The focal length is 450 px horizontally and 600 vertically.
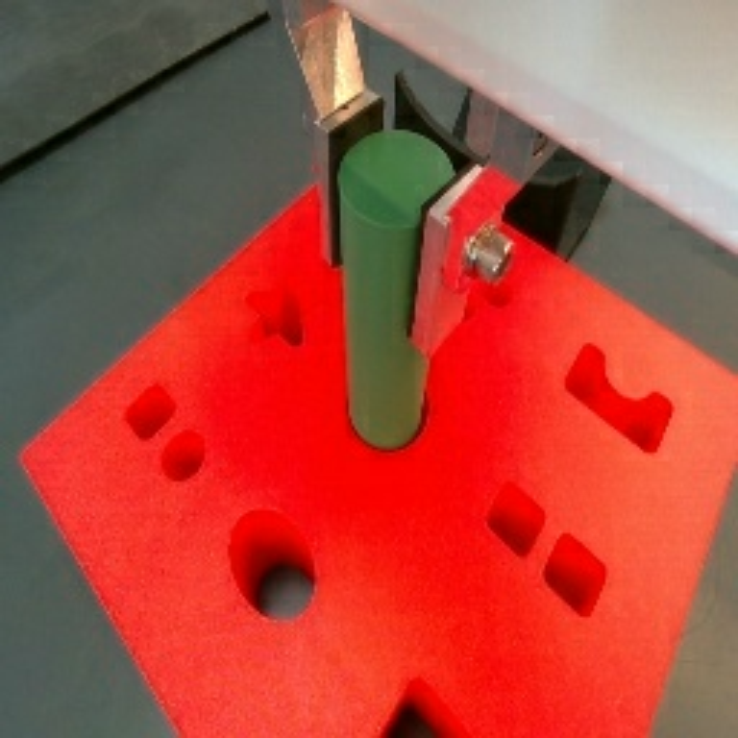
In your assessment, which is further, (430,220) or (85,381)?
(85,381)

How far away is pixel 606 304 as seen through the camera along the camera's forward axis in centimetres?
21.7

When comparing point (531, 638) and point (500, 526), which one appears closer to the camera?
point (531, 638)

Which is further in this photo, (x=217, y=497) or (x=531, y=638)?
(x=217, y=497)

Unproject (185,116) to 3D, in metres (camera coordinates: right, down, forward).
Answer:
(-0.153, -0.168, 0.392)

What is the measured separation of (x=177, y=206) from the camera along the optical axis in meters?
0.337

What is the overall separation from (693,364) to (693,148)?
175 millimetres

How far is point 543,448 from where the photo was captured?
0.602 feet

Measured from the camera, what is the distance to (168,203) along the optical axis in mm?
339

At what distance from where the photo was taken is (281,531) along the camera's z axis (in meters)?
0.185

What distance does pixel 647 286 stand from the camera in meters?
0.289

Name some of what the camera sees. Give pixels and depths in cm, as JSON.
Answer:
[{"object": "red block", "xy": [174, 405], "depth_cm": 20.3}]

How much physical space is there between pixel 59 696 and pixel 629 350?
10.84 inches

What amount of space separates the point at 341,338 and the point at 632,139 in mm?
155

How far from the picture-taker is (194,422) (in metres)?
0.192

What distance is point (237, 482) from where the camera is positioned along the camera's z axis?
0.179m

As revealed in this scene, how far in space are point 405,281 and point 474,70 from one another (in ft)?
0.173

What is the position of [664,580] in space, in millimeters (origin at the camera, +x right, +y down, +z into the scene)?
(108, 56, 159)
